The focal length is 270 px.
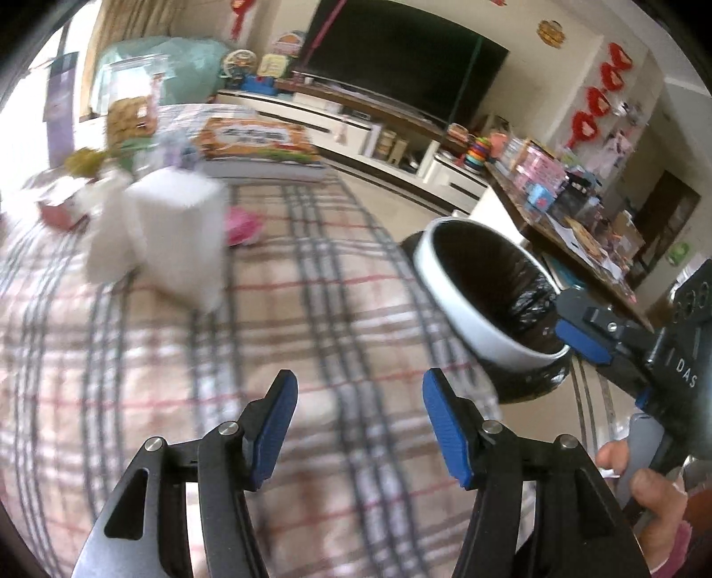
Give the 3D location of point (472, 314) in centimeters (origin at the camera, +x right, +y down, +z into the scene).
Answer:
(8.7, 0.7, 20.0)

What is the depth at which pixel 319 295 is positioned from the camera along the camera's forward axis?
7.50 inches

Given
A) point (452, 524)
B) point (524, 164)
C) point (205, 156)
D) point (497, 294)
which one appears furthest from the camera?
point (524, 164)

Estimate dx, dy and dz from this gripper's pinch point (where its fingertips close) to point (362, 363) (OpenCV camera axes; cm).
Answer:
(0.2, 0.2, 4.2)

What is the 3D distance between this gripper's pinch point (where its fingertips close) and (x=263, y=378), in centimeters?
5.6

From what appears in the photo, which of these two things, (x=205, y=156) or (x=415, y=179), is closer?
(x=205, y=156)

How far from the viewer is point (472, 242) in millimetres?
329

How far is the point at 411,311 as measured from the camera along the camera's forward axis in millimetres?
197

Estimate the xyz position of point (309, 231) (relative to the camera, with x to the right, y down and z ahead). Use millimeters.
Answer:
(-44, -64, 230)

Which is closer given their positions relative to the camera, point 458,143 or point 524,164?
point 524,164

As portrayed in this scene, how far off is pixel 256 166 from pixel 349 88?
162.8cm

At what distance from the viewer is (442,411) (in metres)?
0.091

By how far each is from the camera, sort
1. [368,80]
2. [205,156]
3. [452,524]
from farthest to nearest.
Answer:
[368,80] > [205,156] > [452,524]

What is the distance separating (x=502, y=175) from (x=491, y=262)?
3.340ft

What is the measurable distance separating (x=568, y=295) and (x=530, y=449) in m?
0.107

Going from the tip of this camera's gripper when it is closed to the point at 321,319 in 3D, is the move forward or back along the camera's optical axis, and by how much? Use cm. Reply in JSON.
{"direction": "forward", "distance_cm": 5.3}

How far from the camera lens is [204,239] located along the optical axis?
11.1 cm

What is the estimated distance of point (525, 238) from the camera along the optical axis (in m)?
0.820

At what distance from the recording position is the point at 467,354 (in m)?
0.192

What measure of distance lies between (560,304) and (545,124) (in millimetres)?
2090

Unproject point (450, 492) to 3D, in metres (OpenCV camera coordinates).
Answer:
(0.054, 0.112, 0.130)

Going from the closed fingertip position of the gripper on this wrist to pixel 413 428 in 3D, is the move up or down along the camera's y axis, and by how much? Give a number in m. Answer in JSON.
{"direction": "down", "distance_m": 0.039}

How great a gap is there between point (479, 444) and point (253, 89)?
2.073 m

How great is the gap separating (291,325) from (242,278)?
0.048 meters

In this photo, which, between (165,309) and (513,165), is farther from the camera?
(513,165)

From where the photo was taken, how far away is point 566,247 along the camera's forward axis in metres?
0.746

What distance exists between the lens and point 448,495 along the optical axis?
128mm
